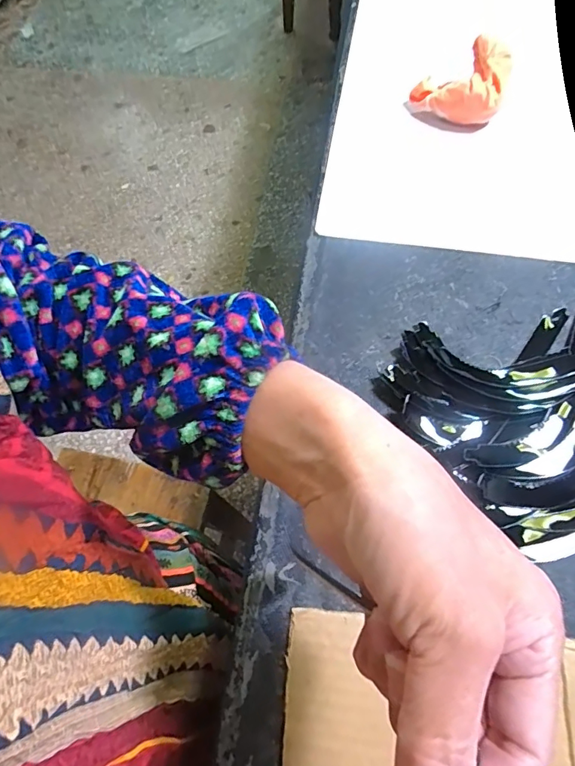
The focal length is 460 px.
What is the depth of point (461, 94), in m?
0.430
